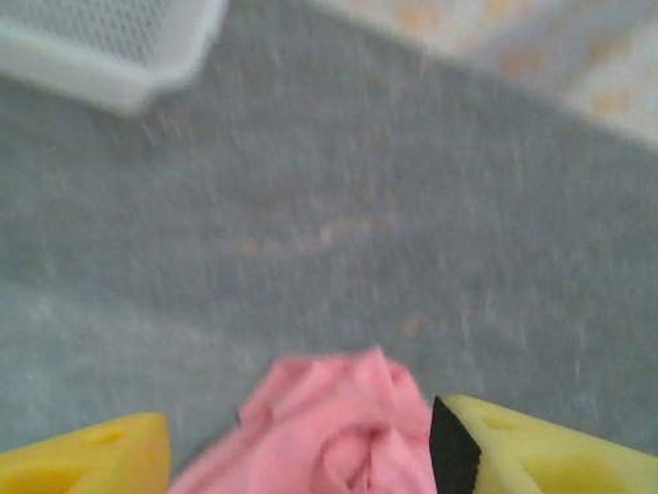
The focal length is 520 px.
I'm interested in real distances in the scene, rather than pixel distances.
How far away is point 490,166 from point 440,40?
0.161 m

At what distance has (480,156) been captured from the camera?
23.41 inches

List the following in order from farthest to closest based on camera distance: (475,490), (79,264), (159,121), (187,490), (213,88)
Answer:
1. (213,88)
2. (159,121)
3. (79,264)
4. (187,490)
5. (475,490)

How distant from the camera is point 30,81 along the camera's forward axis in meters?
0.399

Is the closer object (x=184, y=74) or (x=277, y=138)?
(x=184, y=74)

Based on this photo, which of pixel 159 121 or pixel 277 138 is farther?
pixel 277 138

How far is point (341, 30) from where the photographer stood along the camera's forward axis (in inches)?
22.52

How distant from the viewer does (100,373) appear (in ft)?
1.176

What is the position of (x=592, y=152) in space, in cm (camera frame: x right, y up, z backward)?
(33.8, 12.2, -68.3)

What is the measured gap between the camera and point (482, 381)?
1.612 feet

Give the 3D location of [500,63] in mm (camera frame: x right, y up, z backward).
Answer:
(207, 222, -634)

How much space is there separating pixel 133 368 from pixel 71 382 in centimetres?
4.2

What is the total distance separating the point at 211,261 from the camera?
1.379 ft

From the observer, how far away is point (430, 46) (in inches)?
24.35

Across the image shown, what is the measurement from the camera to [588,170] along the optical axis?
0.665 m

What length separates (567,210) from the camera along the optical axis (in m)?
0.623

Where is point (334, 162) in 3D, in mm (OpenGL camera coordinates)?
(5, 83, -506)

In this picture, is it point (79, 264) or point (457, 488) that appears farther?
point (79, 264)

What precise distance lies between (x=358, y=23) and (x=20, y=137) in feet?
1.254

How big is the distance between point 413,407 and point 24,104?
39.7 cm

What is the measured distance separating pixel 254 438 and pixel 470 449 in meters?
0.312

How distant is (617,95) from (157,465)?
28.89 inches

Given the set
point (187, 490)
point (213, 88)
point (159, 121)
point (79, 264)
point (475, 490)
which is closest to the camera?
point (475, 490)
